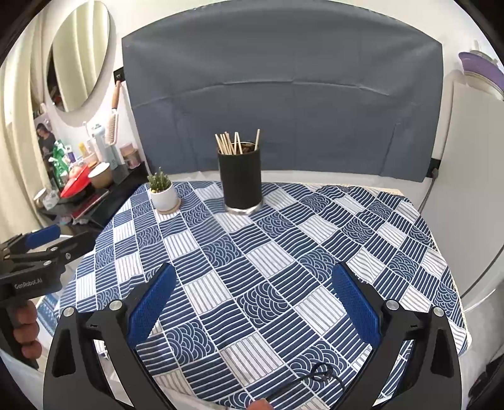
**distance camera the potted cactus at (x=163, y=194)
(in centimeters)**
49 centimeters

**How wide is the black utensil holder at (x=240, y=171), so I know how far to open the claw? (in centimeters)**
10 centimeters

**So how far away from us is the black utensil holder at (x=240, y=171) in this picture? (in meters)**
0.44 meters

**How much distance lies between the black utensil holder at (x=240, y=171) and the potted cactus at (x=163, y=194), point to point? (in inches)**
9 inches

